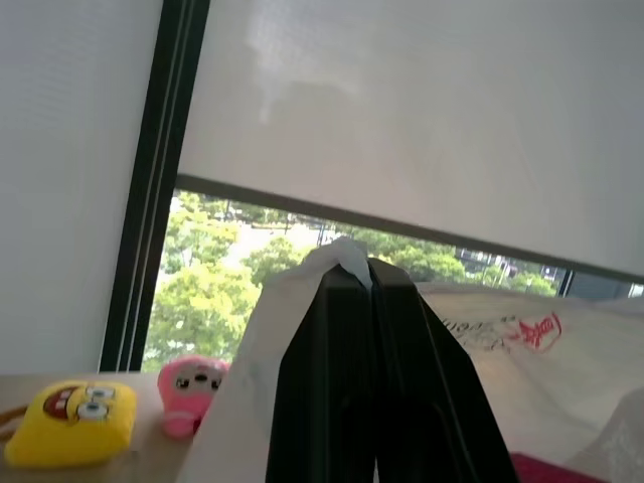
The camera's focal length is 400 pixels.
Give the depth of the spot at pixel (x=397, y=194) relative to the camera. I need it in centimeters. 72.5 cm.
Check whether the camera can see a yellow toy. Yes.
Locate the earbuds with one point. Not found.
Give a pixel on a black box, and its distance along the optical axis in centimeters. Can't see any black box.
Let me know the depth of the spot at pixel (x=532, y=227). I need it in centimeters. 84.1 cm.
